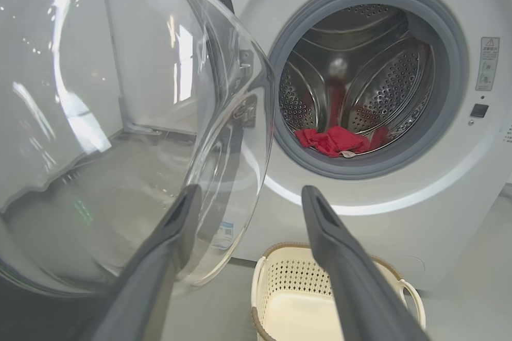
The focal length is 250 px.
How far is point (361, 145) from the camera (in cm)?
51.3
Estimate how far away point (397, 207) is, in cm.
47.3
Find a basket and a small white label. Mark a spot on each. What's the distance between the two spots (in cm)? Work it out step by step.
Basket: pixel (293, 308), depth ≈ 52.4 cm
Small white label: pixel (488, 41), depth ≈ 33.8 cm
Difference in the image plane ≈ 53.5 cm
Depth difference = 52.4 - 33.8 = 18.6 cm
Total distance = √(difference in the image plane² + depth difference²) = √(53.5² + 18.6²) = 56.6 cm
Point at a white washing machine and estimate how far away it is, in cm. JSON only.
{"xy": [410, 193], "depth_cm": 46.9}
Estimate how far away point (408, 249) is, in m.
0.523
